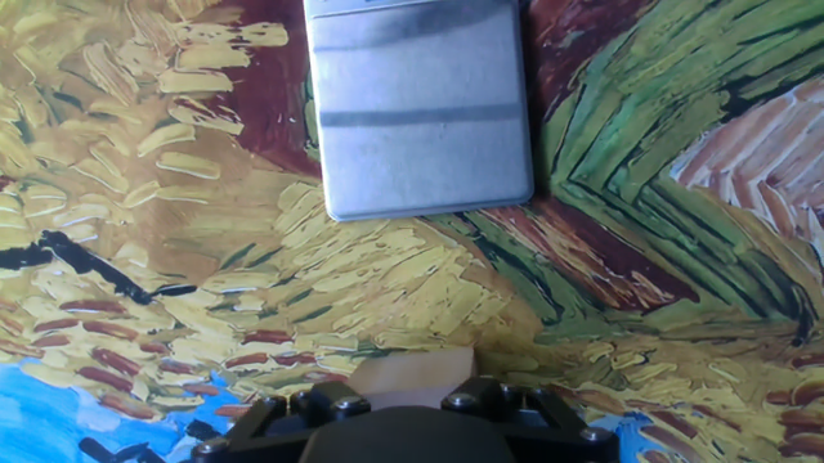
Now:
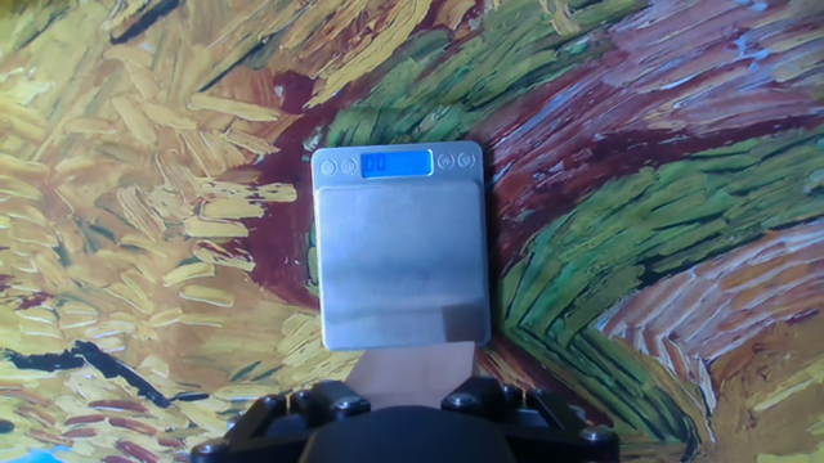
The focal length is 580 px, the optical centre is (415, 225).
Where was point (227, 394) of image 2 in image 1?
[218, 285]
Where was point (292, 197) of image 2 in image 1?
[283, 40]
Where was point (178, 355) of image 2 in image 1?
[157, 239]
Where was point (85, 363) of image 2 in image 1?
[54, 257]
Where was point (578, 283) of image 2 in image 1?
[644, 120]
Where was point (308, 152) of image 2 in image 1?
out of view
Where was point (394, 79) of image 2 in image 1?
out of view
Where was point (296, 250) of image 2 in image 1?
[291, 105]
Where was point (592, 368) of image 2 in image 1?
[668, 228]
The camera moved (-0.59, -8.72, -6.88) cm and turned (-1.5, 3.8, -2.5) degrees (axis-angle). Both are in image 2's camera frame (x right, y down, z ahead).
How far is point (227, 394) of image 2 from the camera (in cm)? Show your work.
Same point in image 1: (218, 285)
Lens distortion: small
With the camera's turn undone = (218, 285) rotated by (1.5, -3.8, 2.5) degrees = (172, 261)
Parallax in y = 261 - 394 = -133 px
Pixels from centre = 261 - 225 = 36 px
Depth = (focal length * move down - pixels from centre * move ahead) / parallax = (580 * (-8.72) - 36 * (-6.88)) / (-133) = (-5057.6 - (-247.68)) / (-133) = -4809.92 / (-133) = 36.2 cm
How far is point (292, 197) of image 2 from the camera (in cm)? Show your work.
Same point in image 1: (283, 40)
Lens distortion: small
With the camera's turn undone = (283, 40) rotated by (1.5, -3.8, 2.5) degrees = (249, 13)
Parallax in y = 13 - 197 = -184 px
Pixels from centre = 13 - 225 = -212 px
Depth = (focal length * move down - pixels from centre * move ahead) / parallax = (580 * (-8.72) - (-212) * (-6.88)) / (-184) = (-5057.6 - 1458.56) / (-184) = -6516.16 / (-184) = 35.4 cm
